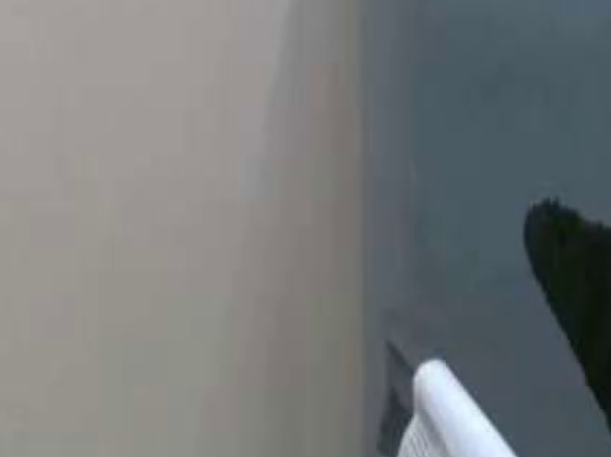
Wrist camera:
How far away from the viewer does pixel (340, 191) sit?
Its depth is about 66.9cm.
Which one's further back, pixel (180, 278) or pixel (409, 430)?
Pixel (180, 278) is the more distant one.
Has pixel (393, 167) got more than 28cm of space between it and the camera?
Yes.
